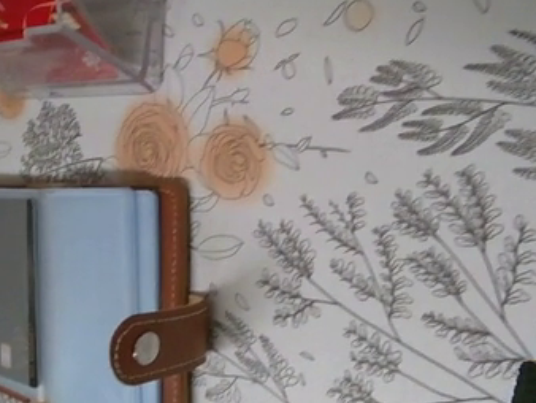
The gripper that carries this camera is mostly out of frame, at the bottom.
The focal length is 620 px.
Projected onto the approach axis, the distance from the fingertips to the card holder at pixel x=141, y=357 comes to three inches.
From the fingertips, the distance to the grey credit card at pixel x=3, y=340 comes to nine inches.
The card holder at pixel x=141, y=357 lies to the gripper's left.
